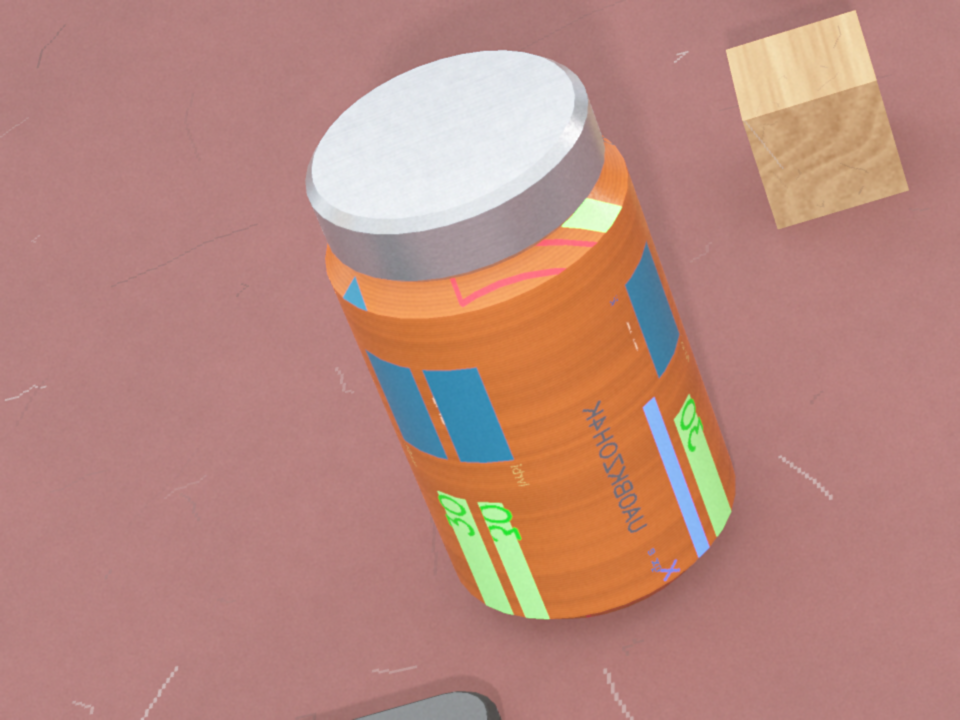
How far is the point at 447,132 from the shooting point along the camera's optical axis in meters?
0.61

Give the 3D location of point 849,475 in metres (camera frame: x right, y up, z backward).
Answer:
(0.074, -0.023, -0.663)

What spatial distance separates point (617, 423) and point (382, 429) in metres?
0.11

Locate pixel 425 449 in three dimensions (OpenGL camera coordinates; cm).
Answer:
(-1.0, -1.7, -63.2)

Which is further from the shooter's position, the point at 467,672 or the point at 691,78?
the point at 691,78

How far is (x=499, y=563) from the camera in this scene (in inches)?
25.33

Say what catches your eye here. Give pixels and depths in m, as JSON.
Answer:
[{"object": "block", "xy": [816, 120], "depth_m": 0.720}]

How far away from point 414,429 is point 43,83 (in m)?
0.30

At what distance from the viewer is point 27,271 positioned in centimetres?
82.3

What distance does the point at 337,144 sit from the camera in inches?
24.48

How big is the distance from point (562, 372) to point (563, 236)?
2.6 centimetres

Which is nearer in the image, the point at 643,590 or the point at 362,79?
the point at 643,590

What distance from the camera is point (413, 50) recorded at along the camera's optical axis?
84.7 cm

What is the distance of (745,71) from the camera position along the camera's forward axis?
2.408 feet

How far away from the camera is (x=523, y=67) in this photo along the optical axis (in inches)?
24.50

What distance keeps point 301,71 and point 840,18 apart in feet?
0.57

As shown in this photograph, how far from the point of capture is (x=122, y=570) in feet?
2.35

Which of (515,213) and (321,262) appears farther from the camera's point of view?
(321,262)
